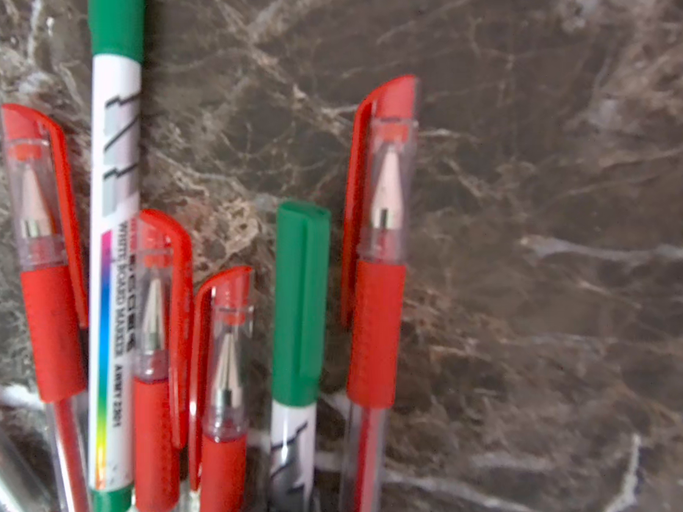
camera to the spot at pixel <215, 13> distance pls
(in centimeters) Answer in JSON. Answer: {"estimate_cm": 9.3}
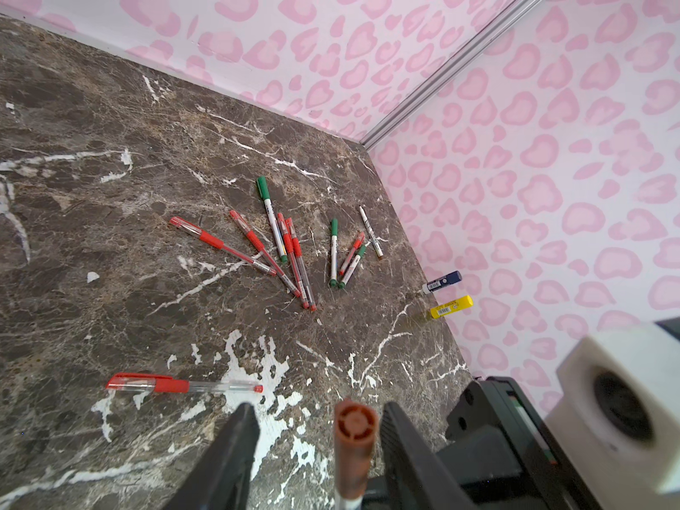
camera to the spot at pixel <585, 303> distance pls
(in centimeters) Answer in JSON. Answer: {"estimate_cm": 69.7}
